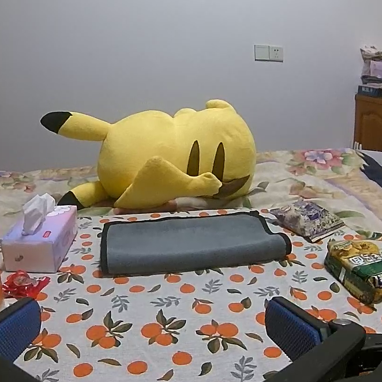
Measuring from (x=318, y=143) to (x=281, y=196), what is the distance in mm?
1316

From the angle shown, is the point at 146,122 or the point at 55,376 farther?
the point at 146,122

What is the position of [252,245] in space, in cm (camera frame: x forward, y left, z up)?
(54.8, -10.0, -8.7)

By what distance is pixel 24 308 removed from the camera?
11.8 centimetres

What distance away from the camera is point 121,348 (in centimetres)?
35.2

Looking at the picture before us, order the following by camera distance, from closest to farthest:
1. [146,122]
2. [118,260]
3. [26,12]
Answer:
[118,260] → [146,122] → [26,12]

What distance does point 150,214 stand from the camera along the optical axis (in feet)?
2.409

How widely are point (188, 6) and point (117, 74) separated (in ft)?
1.768

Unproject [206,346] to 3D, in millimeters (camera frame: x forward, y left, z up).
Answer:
(362, -20, -171)

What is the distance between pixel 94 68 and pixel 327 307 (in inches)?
66.07

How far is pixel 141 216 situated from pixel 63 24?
141.0 centimetres

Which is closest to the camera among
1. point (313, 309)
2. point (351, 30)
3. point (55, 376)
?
point (55, 376)

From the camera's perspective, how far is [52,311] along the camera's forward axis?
408mm

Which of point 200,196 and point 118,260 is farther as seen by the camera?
point 200,196

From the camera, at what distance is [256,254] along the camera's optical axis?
0.543 meters

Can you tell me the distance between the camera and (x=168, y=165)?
73.2cm

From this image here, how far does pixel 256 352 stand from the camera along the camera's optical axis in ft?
1.146

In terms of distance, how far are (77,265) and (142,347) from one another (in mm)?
220

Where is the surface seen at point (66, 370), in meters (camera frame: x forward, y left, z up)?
(0.313, 0.127, -0.186)

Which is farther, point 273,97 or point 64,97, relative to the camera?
point 273,97

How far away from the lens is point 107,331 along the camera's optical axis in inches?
14.94

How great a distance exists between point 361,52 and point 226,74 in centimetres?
91.5

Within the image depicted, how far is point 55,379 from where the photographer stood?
29.7 centimetres
